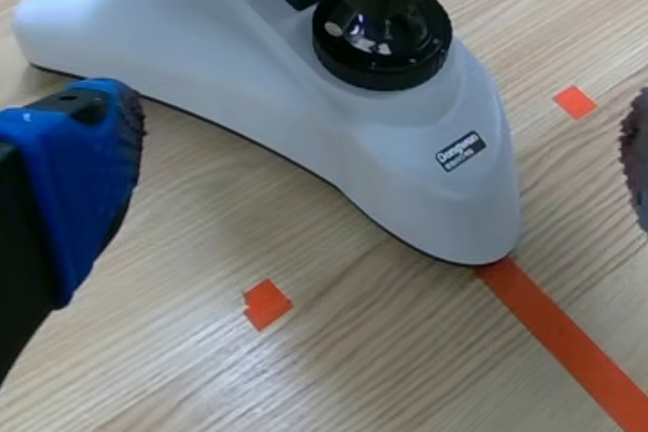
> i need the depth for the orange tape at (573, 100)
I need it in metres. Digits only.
0.414
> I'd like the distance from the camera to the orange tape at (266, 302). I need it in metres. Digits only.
0.329
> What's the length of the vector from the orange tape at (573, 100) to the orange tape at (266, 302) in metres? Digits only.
0.216
